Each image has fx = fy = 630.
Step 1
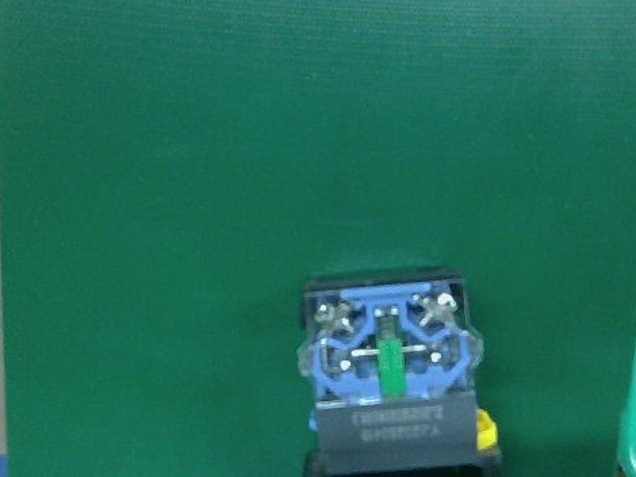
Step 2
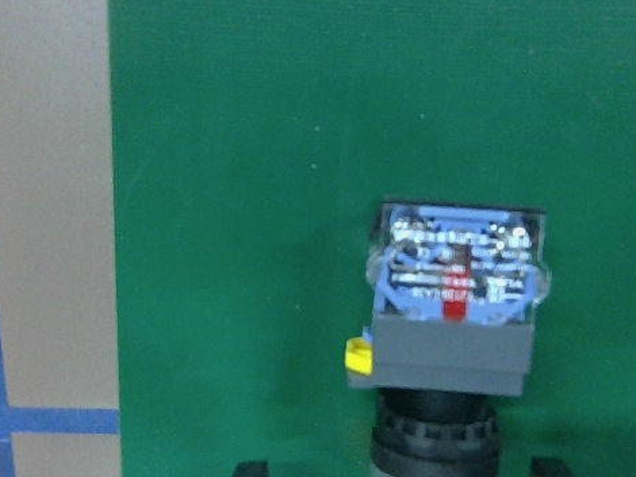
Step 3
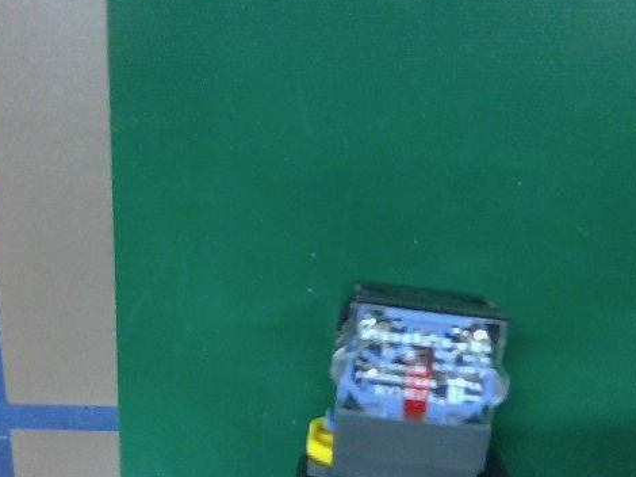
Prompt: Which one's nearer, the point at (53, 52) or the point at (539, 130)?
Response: the point at (539, 130)

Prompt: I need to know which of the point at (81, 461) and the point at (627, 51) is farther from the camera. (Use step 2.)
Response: the point at (81, 461)

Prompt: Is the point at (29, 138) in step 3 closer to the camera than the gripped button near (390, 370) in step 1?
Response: no

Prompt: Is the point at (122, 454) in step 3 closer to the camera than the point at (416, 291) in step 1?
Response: no

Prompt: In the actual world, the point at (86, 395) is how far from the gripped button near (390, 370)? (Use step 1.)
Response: 0.072 m

